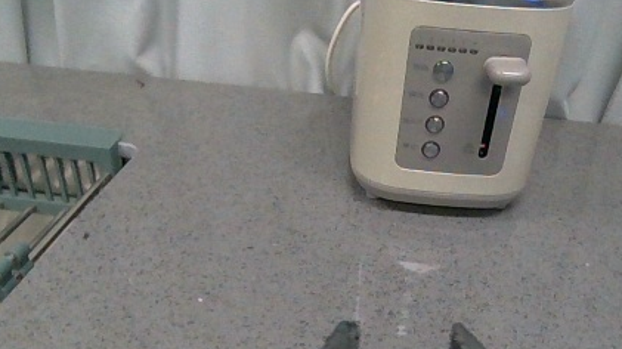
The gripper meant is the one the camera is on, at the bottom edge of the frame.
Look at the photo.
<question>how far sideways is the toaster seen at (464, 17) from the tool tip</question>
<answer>For the toaster: 2.9 inches right.</answer>
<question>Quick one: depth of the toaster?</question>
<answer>Depth: 15.8 inches.</answer>
